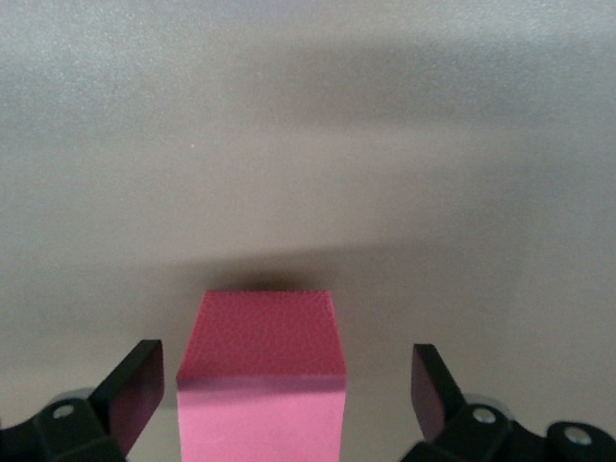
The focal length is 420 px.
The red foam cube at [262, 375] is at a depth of 6 inches.
